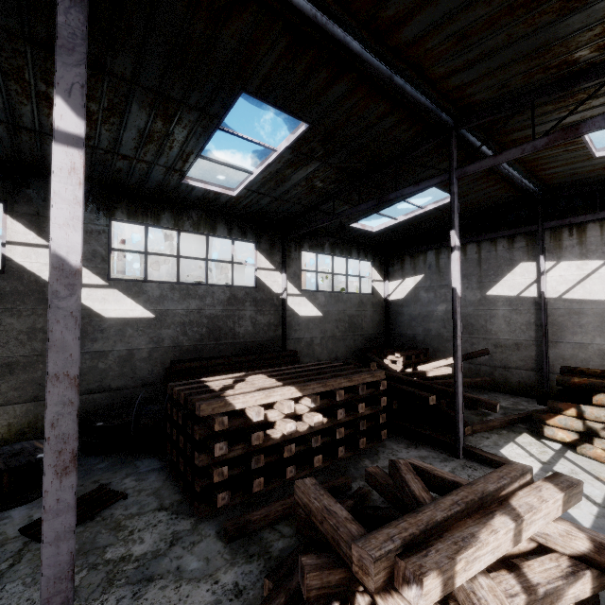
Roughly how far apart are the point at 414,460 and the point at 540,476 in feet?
16.0

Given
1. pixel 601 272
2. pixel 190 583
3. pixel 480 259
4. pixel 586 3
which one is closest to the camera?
pixel 190 583

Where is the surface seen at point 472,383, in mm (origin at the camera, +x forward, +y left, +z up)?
(10633, -5964, -2841)

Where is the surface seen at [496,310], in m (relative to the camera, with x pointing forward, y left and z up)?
(14.15, -9.09, -0.38)

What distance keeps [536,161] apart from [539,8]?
21.3 ft

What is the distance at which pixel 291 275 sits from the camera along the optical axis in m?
14.5

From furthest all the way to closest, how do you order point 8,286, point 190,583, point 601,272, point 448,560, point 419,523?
point 601,272
point 8,286
point 190,583
point 419,523
point 448,560

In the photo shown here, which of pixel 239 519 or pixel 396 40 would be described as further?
pixel 396 40

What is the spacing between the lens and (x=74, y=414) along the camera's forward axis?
9.53 ft

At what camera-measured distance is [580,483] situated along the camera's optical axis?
3311 mm

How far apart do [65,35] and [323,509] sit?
211 inches

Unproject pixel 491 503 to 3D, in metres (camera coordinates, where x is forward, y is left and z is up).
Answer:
(3.04, -1.90, -2.02)

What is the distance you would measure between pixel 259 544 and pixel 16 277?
373 inches

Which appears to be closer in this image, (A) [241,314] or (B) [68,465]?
(B) [68,465]

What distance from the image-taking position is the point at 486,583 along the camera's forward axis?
229cm

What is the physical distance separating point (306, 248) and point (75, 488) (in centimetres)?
1330

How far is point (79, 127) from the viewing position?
3.01m

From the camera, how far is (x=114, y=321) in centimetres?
1000

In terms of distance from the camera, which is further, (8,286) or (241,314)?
(241,314)

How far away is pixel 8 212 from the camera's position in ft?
27.9

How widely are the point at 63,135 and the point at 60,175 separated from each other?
0.40 meters

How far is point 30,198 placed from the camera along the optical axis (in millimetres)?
8812

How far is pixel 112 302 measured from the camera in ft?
32.8
